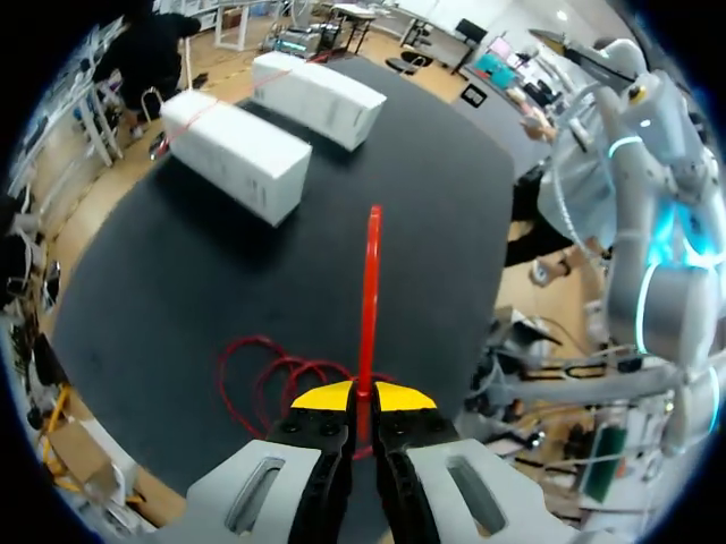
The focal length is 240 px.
Operator: How far off is point column 287, row 180 from point column 494, row 304? Report lengths in cm.
Robot: 41.4 cm.
Operator: I want to know how far point column 483, row 360 is from point column 281, row 189. Report lengths in cm.
Robot: 110.2 cm.
Operator: What's the range from the camera to point column 494, row 304? Report lengths in cm.
Robot: 42.4 cm.
Operator: Is point column 287, row 180 nearer the camera than point column 390, row 230, or is it the reverse?
Robot: Point column 287, row 180.
Operator: point column 475, row 316 further from lens than point column 503, row 263
Answer yes or no.
Robot: No.
